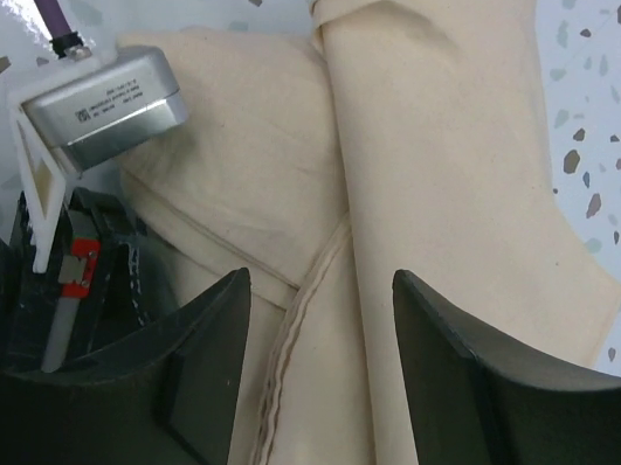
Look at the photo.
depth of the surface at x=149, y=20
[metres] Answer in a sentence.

The camera is separated from the surface at x=149, y=20 by 0.227m.

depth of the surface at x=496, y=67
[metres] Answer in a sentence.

The camera is separated from the surface at x=496, y=67 by 0.232m.

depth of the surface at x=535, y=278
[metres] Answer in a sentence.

The camera is separated from the surface at x=535, y=278 by 0.239m.

